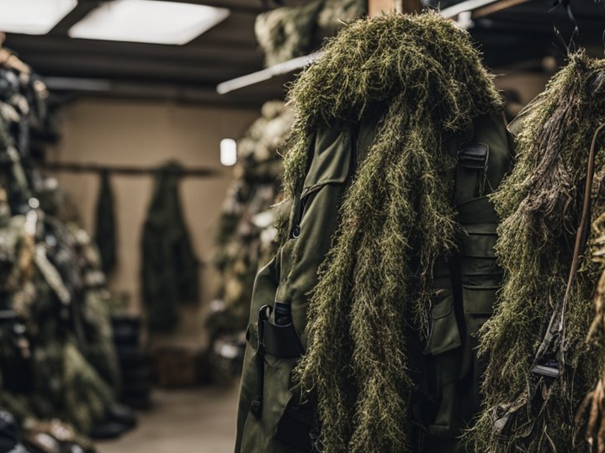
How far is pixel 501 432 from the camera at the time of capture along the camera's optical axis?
1743 millimetres

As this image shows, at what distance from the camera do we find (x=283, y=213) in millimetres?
2249

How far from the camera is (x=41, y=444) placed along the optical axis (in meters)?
4.58

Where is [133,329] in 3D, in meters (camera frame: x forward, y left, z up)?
(6.98, 1.34, -0.82)

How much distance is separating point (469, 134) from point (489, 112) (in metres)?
0.09

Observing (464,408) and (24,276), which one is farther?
(24,276)

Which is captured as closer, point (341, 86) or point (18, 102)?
point (341, 86)

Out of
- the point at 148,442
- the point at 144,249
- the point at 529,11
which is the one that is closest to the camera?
the point at 529,11

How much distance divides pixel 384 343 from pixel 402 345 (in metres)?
0.05

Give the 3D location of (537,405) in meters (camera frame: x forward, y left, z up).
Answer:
(1.72, -0.48, -0.36)

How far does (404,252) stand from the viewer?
78.6 inches

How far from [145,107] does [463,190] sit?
6704 millimetres

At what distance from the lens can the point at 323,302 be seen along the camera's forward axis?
201 cm

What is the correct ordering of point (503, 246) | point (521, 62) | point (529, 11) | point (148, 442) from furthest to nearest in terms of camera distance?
point (148, 442) → point (521, 62) → point (529, 11) → point (503, 246)

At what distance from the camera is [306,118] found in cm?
220

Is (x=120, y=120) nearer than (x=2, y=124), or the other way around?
(x=2, y=124)

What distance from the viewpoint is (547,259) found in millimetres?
1749

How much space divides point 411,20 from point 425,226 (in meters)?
0.52

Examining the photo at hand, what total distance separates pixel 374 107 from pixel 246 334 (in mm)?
654

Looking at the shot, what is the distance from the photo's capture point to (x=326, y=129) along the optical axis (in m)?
2.19

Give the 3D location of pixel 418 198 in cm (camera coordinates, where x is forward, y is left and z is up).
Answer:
(204, -27, 7)

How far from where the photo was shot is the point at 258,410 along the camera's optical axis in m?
2.14

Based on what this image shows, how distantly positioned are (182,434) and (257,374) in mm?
3960
